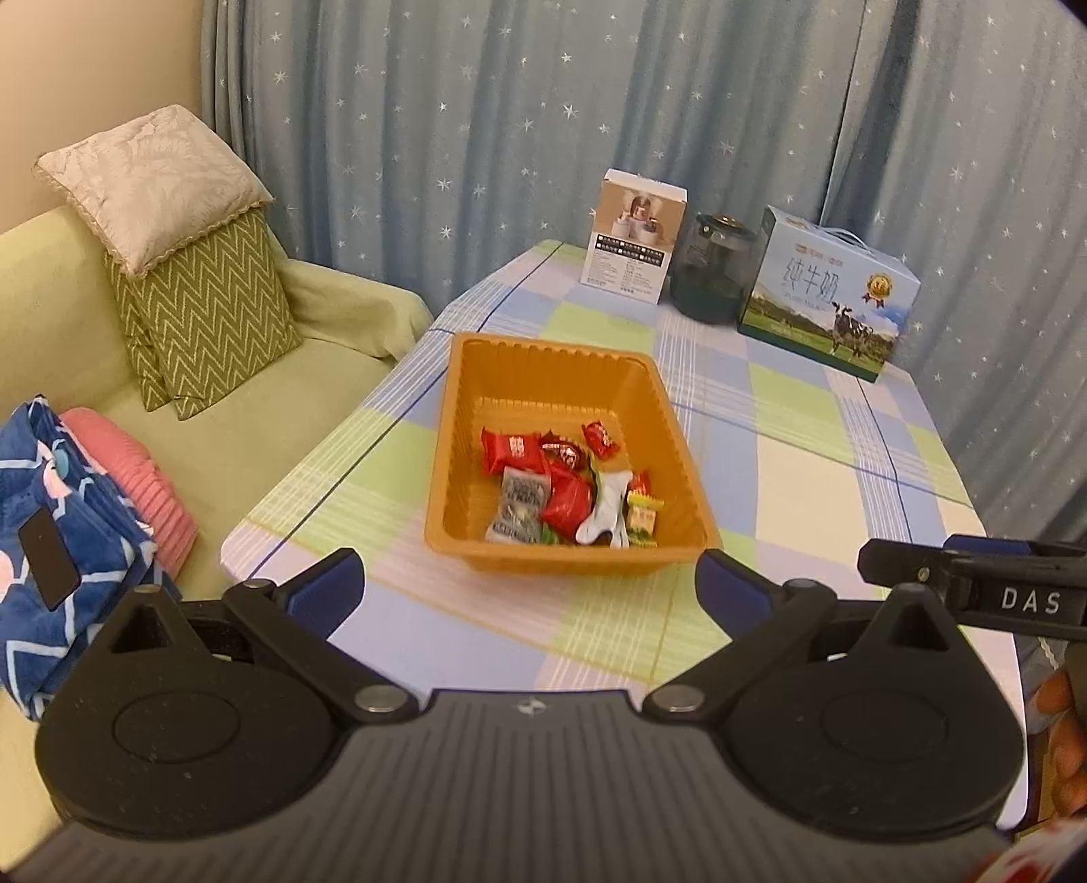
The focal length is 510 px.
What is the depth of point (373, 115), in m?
0.979
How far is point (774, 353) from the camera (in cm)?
74.4
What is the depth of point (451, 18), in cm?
76.3
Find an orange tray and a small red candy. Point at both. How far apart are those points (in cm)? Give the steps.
Orange tray: at (503, 384), depth ≈ 53.8 cm
Small red candy: at (518, 452), depth ≈ 45.4 cm
Difference across the image ≈ 7.0 cm
Depth difference = 53.8 - 45.4 = 8.4 cm
Straight-line distance = √(difference across the image² + depth difference²) = √(7.0² + 8.4²) = 10.9 cm
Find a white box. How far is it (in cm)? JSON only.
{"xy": [639, 212], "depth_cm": 72.2}
